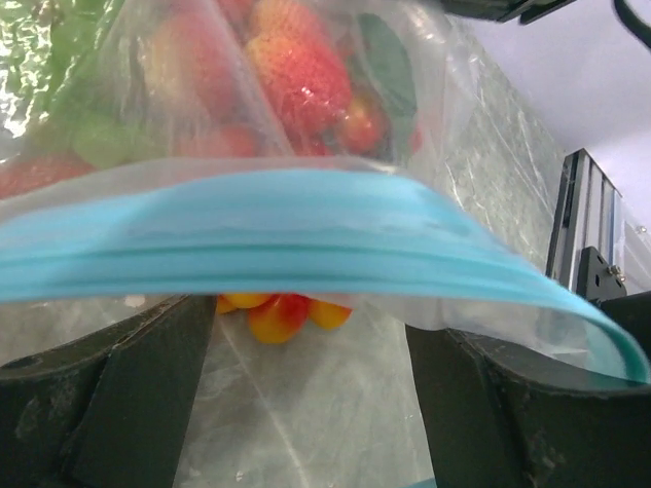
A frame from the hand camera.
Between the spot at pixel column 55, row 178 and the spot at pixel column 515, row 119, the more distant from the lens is the spot at pixel column 515, row 119.
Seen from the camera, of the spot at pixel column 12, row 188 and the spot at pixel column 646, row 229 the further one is the spot at pixel column 646, row 229.
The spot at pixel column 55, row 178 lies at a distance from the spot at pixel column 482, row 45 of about 0.530 metres.
